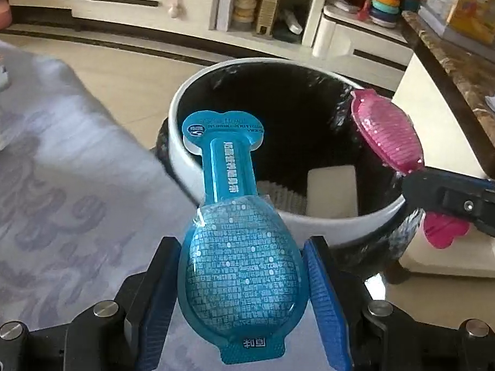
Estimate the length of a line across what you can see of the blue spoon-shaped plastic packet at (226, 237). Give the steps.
Real size ≈ 3.6 cm
Endpoints: (185, 237), (291, 237)
Size in pixels = 291 − 185 = 106 px
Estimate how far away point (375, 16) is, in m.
1.085
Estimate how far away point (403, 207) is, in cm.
20.8
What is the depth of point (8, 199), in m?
0.178
